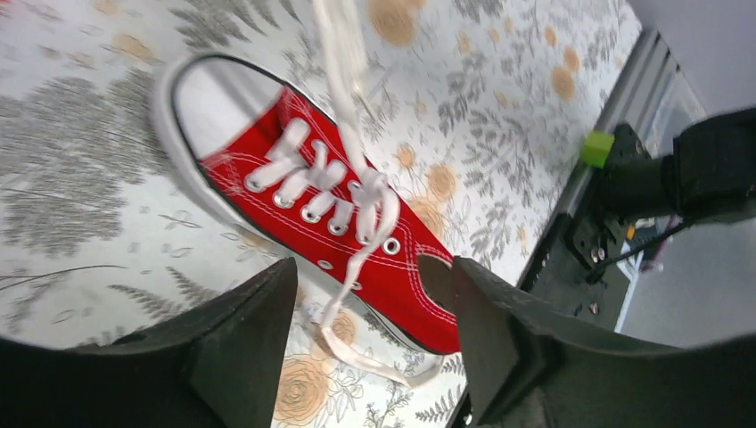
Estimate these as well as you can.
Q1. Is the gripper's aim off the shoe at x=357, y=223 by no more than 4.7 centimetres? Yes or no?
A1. Yes.

